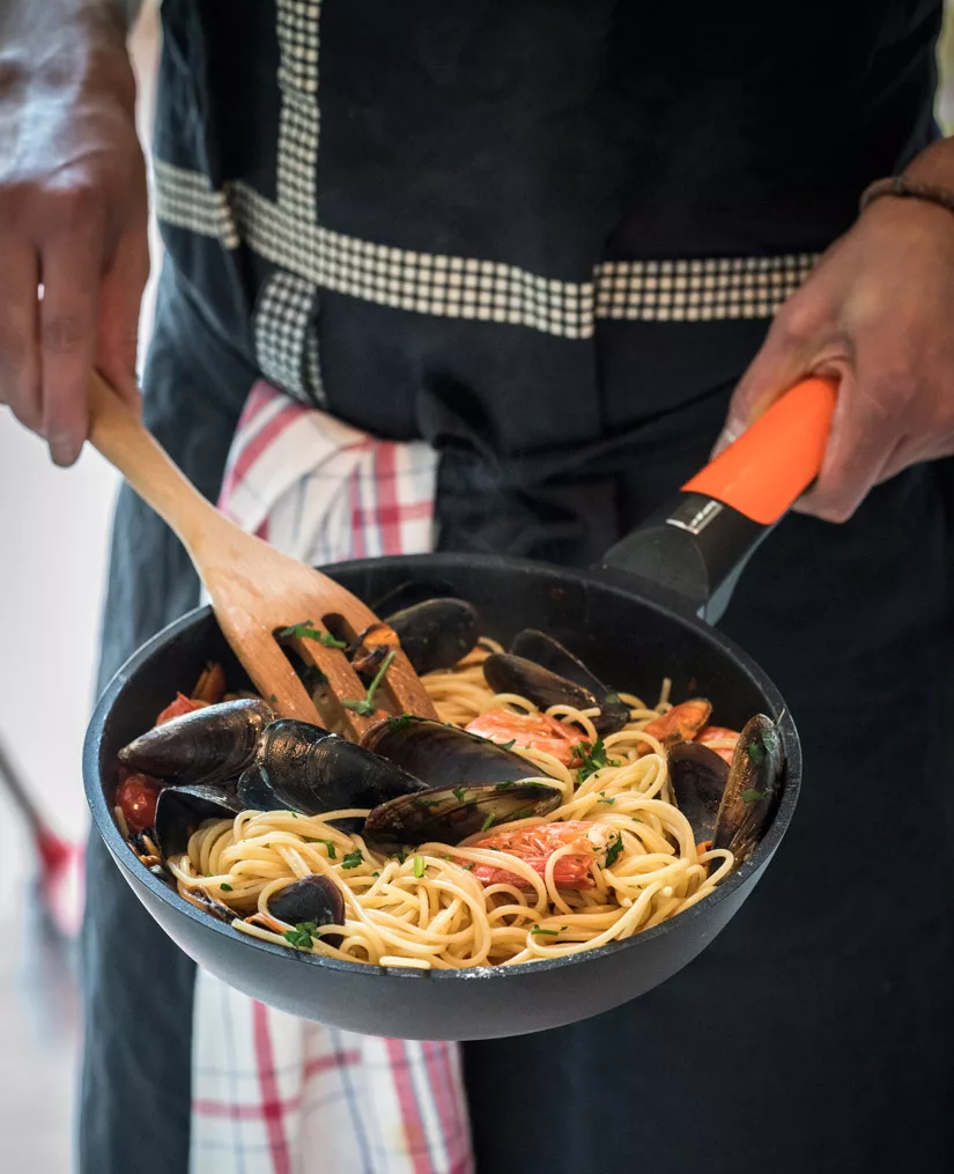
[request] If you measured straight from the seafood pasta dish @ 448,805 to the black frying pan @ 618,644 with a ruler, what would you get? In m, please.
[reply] About 0.120 m.
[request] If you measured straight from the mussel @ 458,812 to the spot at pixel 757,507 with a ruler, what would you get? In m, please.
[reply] About 0.159 m.
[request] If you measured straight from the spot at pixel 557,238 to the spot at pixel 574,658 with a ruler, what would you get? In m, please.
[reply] About 0.169 m.
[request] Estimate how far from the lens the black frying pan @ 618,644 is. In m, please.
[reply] About 0.744 m.
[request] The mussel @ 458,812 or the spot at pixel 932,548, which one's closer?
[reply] The mussel @ 458,812.
